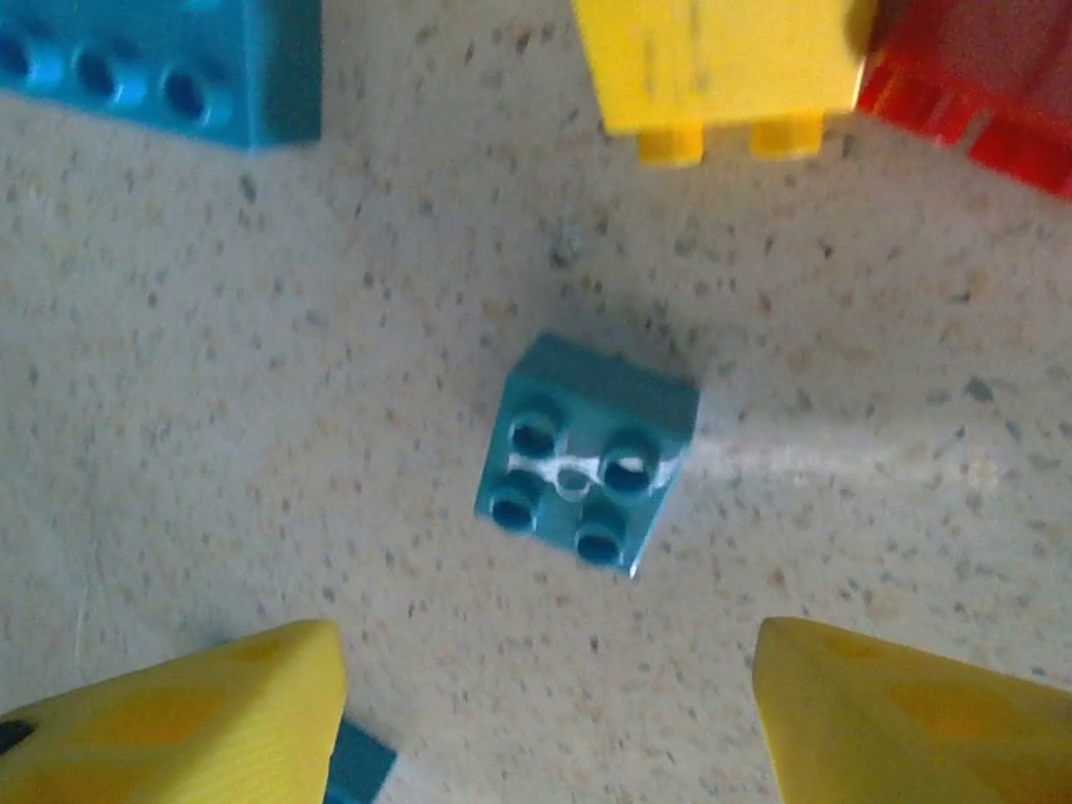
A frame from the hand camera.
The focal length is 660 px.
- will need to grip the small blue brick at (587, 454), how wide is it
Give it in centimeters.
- I'd put it at 3.1 cm.
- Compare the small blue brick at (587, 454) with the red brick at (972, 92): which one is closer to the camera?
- Going with the red brick.
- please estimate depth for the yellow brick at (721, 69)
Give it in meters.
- About 0.076 m from the camera.
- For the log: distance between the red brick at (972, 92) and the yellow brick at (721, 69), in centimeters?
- Around 2.6 cm.
